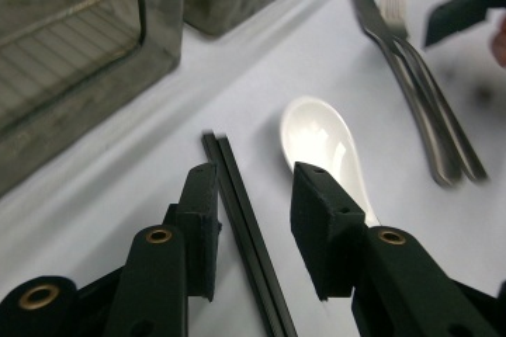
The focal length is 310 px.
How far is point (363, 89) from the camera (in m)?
0.206
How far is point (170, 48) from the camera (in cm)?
16.3
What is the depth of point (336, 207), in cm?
7.3
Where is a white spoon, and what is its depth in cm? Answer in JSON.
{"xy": [316, 139], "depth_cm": 15.7}
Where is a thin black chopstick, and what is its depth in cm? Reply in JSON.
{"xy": [264, 285], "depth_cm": 12.9}
